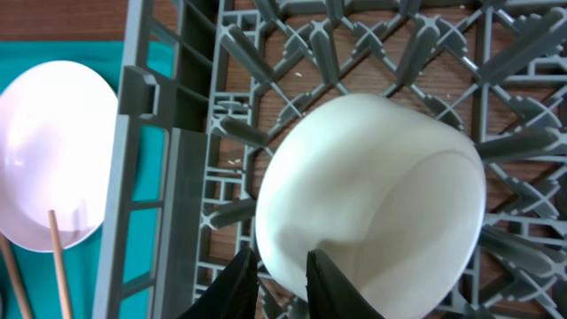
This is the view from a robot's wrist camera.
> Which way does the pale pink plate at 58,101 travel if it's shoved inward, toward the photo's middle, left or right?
Right
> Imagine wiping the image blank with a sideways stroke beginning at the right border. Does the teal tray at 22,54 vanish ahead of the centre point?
No
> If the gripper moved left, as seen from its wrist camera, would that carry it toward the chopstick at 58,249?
Yes
